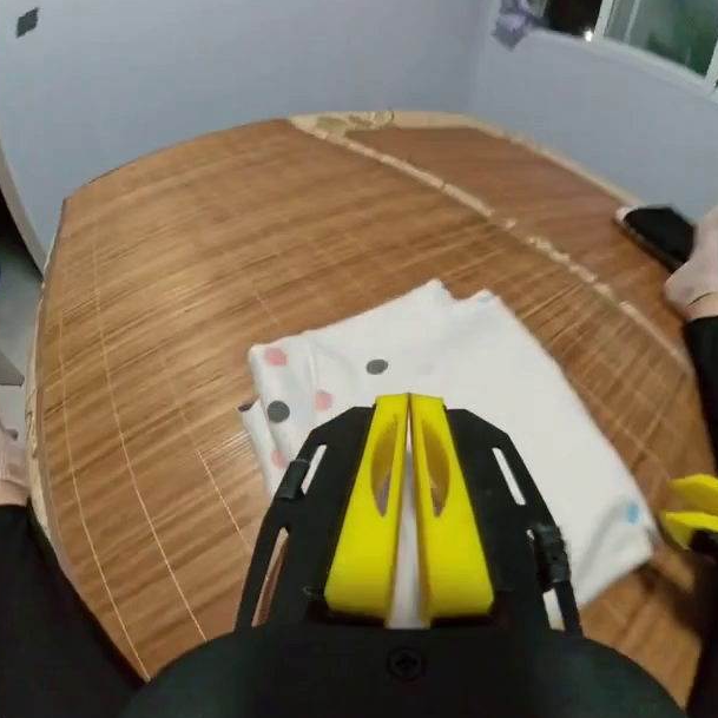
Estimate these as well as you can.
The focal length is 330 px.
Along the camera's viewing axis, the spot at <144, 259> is 0.629 m out.
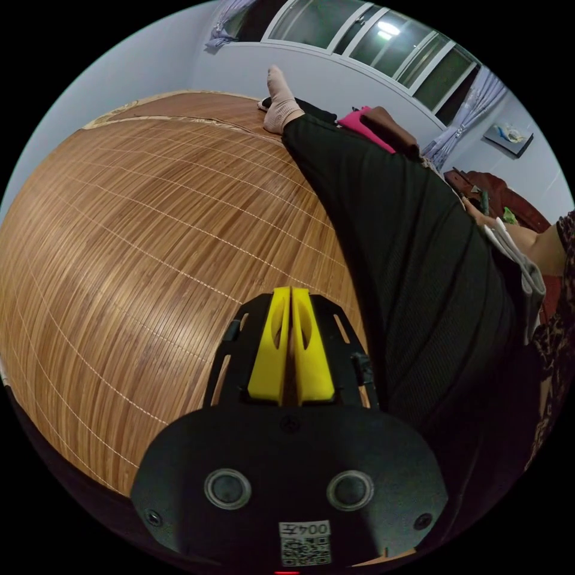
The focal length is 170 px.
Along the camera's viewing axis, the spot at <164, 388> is 0.129 m out.
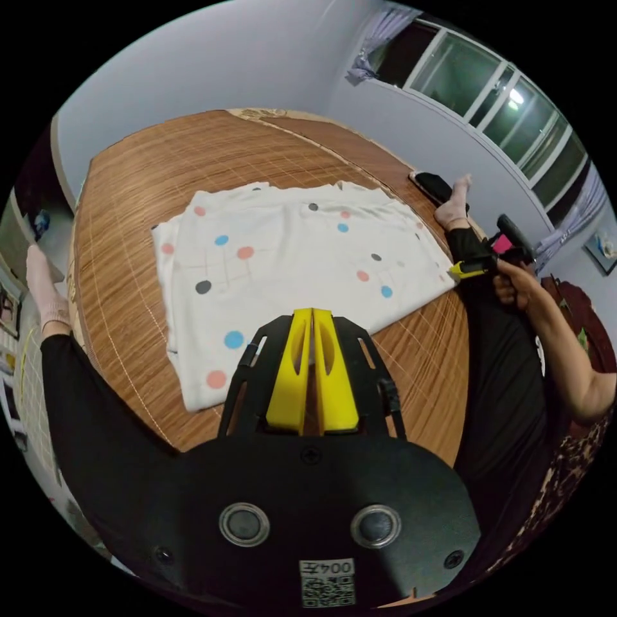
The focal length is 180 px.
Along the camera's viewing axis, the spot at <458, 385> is 0.362 m out.
